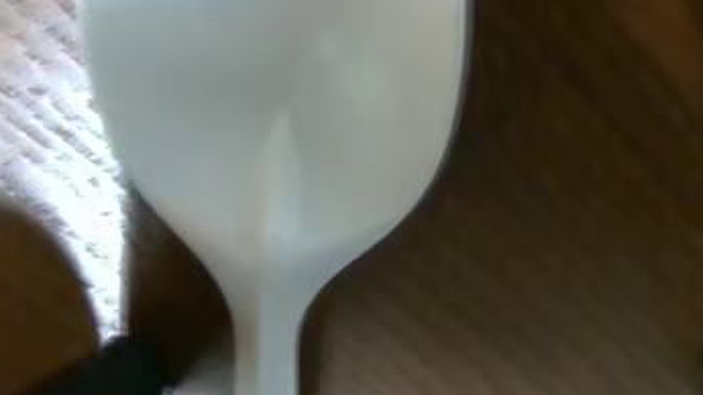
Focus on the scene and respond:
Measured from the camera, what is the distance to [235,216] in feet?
0.28

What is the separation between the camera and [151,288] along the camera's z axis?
0.316 feet

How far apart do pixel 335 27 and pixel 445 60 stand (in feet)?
0.04

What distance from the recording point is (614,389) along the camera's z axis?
10.0 cm

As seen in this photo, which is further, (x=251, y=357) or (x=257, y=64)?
(x=251, y=357)

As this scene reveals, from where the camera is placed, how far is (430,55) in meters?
0.07

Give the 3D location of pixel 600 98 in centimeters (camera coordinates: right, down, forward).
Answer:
(3.0, -1.2, 7.6)

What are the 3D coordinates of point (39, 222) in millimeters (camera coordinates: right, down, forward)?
(-41, 3, 92)

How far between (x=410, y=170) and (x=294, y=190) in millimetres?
14

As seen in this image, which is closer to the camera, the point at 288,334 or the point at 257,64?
the point at 257,64

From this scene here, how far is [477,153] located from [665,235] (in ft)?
0.09

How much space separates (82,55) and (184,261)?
0.099 ft

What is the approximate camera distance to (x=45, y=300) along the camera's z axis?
99 mm

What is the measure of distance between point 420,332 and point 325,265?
1.9 cm

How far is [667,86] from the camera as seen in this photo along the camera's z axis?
7.5 centimetres

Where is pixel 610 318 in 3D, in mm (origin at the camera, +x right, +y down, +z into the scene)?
(37, 17, 93)

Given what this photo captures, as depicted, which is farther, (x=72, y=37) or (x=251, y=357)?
(x=251, y=357)

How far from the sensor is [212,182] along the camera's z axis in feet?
0.27

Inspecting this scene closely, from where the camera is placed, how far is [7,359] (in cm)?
10.5

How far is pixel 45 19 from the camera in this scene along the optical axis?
78 millimetres

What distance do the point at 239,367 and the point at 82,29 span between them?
5.2 centimetres
